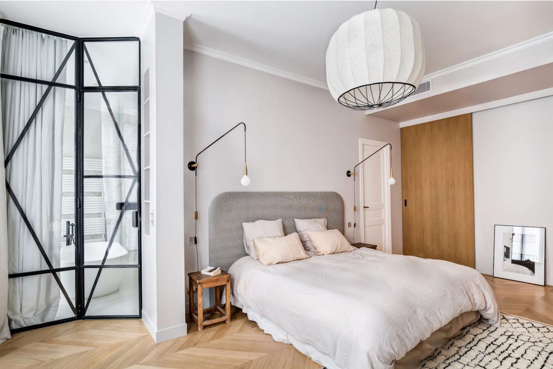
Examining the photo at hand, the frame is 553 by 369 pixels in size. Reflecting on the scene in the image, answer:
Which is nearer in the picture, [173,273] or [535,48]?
[173,273]

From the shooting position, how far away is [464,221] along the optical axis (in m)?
4.67

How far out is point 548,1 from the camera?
258 cm

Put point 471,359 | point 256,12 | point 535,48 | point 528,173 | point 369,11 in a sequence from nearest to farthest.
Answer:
point 369,11
point 471,359
point 256,12
point 535,48
point 528,173

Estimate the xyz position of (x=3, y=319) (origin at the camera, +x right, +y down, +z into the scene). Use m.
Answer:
(-2.22, 1.09, 2.51)

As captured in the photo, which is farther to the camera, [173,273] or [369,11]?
[173,273]

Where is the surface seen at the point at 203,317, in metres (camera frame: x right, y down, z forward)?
(-0.70, 1.28, 2.97)

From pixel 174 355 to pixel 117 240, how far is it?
128 cm

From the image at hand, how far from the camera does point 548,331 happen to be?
2631 millimetres

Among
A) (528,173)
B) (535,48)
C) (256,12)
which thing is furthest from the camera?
(528,173)

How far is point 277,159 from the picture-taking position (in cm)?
382

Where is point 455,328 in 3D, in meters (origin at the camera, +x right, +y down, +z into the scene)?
(1.42, 1.14, 2.45)

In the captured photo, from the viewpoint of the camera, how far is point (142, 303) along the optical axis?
297 centimetres

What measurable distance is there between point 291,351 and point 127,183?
2.14 m

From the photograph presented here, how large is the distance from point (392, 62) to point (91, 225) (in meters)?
2.91

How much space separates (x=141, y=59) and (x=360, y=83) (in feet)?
7.59

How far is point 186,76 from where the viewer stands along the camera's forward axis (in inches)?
124

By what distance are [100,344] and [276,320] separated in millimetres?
1428

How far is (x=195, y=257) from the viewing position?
3150 mm

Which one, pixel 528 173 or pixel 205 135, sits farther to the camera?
pixel 528 173

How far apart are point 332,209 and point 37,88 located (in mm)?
3544

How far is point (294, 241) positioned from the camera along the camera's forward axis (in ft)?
10.7

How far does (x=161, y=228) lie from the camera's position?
2568 mm
